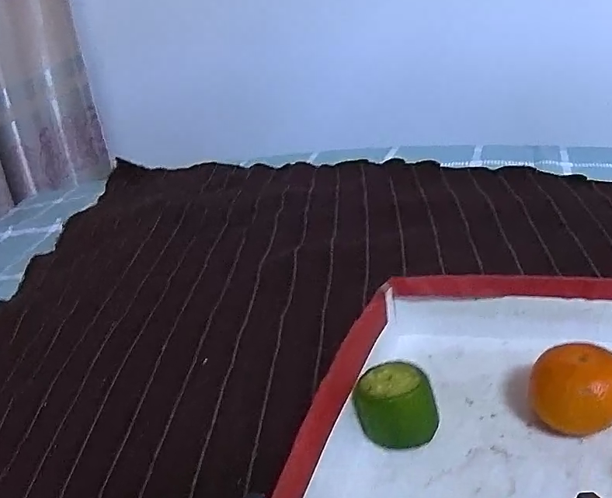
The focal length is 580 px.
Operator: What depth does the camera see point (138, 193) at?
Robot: 64.3 cm
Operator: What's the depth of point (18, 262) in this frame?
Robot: 56.5 cm
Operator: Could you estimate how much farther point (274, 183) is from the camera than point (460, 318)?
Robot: 28.6 cm
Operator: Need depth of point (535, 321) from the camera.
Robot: 27.4 cm
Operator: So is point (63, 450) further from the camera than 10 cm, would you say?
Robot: yes
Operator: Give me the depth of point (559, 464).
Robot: 20.7 cm
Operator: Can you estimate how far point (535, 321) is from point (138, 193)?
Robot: 48.9 cm
